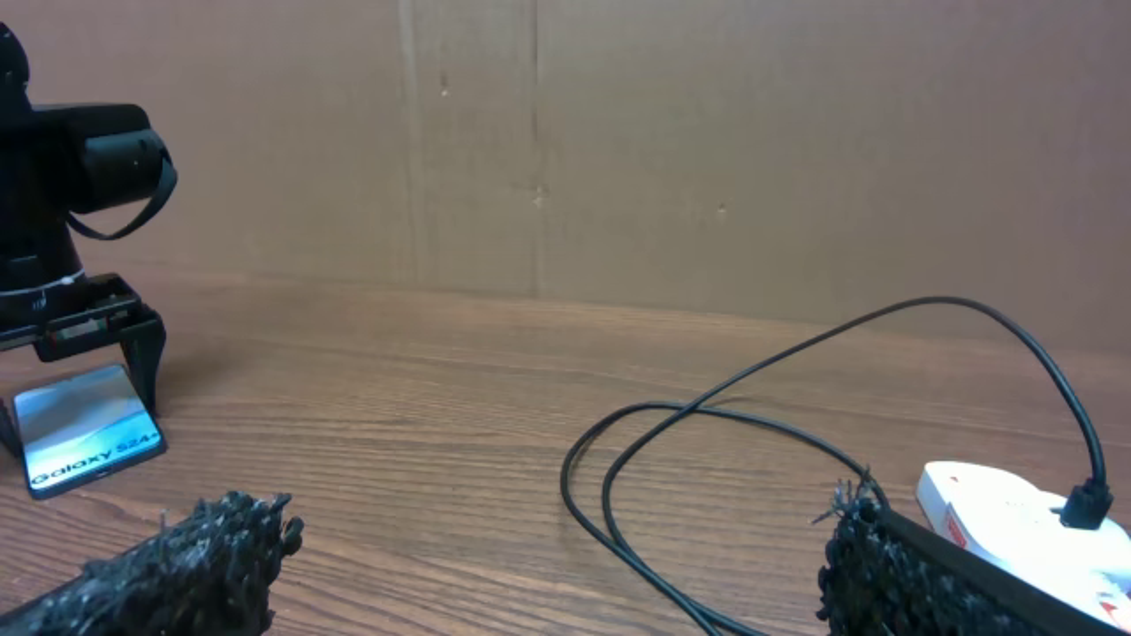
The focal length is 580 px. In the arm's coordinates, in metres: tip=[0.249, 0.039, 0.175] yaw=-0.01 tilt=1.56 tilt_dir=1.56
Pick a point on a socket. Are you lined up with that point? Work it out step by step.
Socket: at (1008, 513)
Where the gripper would land if lowered vertically: below the picture
Error right in the picture ≈ 0.223 m
Error up in the picture ≈ 0.144 m
Picture right, in the arm's axes = (cos(yaw), sin(yaw)) = (cos(-0.01), sin(-0.01)) = (1.000, -0.010)
Picture up, in the arm's axes = (-sin(yaw), cos(yaw)) = (0.010, 1.000)
Move = error right · picture right + error up · picture up = 0.223 · (1.000, -0.010) + 0.144 · (0.010, 1.000) = (0.224, 0.142) m
Goal = tip + move = (0.249, 0.039) + (0.224, 0.142) = (0.473, 0.181) m
Distance to move = √(0.224² + 0.142²) = 0.265 m
Lined up (within 0.02 m)? 0.265 ≥ 0.02, so no
